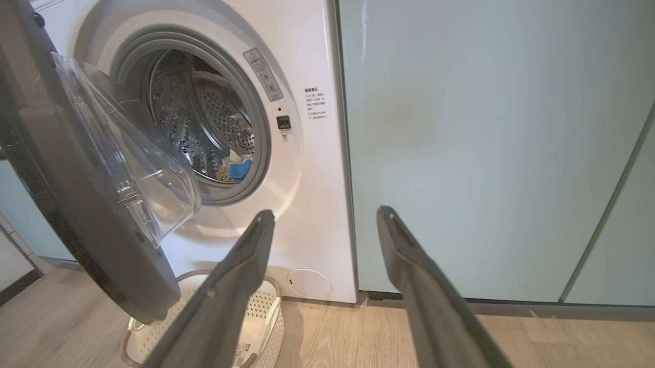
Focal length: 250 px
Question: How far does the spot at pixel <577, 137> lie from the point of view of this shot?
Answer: 33.4 centimetres

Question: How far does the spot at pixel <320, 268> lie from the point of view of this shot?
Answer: 55.6 centimetres

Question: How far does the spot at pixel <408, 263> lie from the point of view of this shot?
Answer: 7.4 centimetres

